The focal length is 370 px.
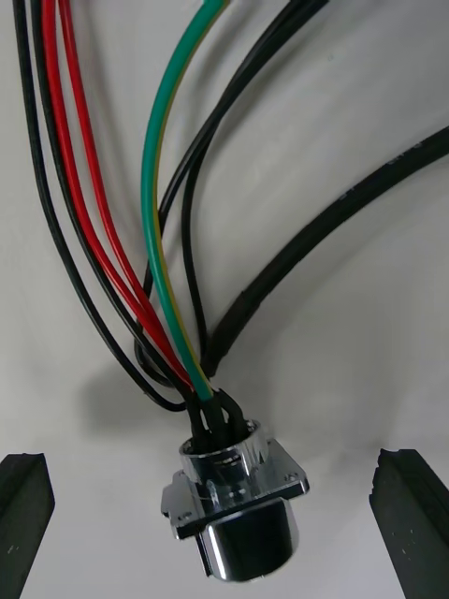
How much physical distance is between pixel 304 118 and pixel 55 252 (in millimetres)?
64

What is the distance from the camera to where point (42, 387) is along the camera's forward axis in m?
0.104

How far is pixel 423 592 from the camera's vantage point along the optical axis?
0.079 meters

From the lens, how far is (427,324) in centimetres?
8.5

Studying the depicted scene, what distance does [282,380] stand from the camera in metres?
0.094

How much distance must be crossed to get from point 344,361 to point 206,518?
4.8 cm

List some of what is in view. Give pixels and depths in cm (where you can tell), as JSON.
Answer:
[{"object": "thicker black cable", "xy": [299, 243]}, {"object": "round flanged metal socket", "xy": [238, 502], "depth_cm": 7.8}]

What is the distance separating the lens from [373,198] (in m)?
0.076

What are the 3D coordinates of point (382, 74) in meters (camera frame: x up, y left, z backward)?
(0.042, -0.030, -0.069)

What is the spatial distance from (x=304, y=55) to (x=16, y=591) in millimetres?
131

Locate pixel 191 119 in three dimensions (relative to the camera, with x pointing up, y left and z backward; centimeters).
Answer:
(3.7, 0.6, -7.5)

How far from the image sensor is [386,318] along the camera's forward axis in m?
0.085

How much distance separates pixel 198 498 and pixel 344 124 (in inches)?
3.43

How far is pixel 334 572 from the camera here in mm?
117

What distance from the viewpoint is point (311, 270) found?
83 millimetres

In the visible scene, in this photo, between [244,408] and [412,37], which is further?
[244,408]

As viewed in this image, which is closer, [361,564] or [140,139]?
[140,139]

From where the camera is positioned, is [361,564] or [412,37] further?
[361,564]
